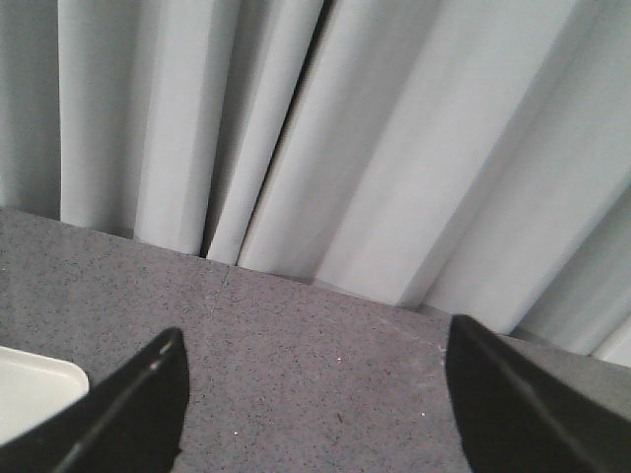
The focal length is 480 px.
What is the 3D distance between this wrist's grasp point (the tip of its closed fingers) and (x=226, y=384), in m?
0.444

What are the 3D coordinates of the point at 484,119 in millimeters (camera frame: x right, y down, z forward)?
(188, -116, 534)

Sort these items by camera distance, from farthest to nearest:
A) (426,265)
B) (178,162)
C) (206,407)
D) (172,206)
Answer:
(426,265), (172,206), (178,162), (206,407)

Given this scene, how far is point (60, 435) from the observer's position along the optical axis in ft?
0.233

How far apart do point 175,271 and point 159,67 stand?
254 mm

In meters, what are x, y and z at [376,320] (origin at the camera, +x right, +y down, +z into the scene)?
(0.087, 0.131, 0.665)

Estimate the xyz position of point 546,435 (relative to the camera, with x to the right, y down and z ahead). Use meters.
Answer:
(0.033, 0.029, 0.069)

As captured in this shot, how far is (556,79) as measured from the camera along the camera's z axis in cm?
52.6

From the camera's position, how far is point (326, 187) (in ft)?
2.038

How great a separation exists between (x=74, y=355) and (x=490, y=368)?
0.513 meters

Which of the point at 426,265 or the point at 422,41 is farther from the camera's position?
the point at 426,265

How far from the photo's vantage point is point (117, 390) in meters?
0.084

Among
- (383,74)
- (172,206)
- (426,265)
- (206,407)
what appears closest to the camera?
(206,407)

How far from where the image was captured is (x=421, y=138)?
57.8 centimetres

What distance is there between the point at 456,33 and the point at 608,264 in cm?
39.8

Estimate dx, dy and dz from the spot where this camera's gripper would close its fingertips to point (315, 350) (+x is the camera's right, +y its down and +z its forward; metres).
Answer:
(0.001, 0.122, 0.481)

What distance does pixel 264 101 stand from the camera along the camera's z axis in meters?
0.529

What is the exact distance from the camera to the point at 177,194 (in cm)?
60.7

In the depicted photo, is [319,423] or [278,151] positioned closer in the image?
[319,423]

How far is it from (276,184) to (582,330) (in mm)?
498

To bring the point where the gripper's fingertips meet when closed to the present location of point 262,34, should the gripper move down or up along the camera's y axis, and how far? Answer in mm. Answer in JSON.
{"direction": "up", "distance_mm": 231}

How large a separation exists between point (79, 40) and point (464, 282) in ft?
1.914

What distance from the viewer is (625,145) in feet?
1.812

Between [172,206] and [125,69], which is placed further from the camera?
[172,206]

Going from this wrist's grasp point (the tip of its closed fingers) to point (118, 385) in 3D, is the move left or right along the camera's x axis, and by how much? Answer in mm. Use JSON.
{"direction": "left", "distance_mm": 37}

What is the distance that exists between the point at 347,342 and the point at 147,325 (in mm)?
245

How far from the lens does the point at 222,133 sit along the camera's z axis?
0.583m
